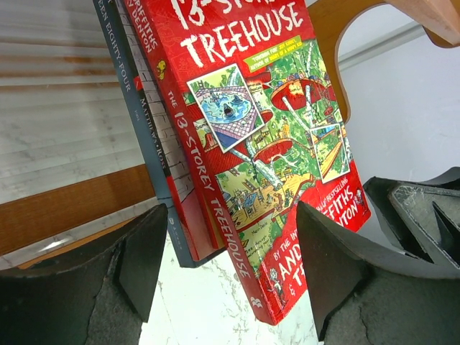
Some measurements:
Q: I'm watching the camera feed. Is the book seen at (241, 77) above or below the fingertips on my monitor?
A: Above.
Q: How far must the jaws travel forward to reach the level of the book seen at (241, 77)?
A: ~5.8 centimeters.
